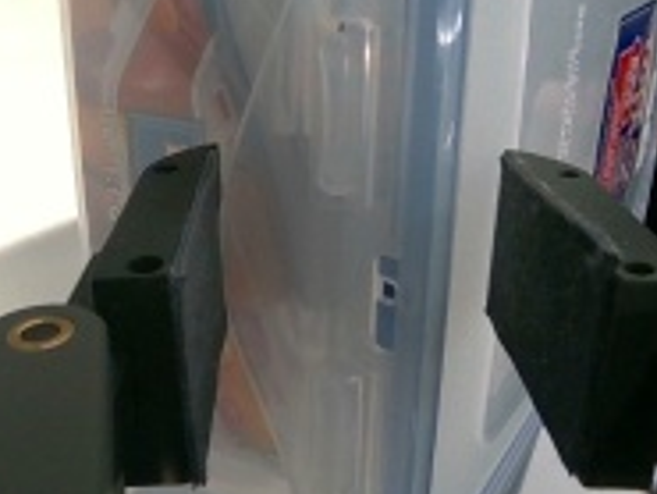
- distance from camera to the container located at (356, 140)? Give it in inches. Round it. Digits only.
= 5
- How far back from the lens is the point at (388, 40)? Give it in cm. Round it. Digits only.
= 12
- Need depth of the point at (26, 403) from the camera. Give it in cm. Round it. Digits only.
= 7
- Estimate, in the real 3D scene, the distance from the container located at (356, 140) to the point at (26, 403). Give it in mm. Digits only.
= 74
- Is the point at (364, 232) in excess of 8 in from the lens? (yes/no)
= no
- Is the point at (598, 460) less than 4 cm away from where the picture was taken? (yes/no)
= no
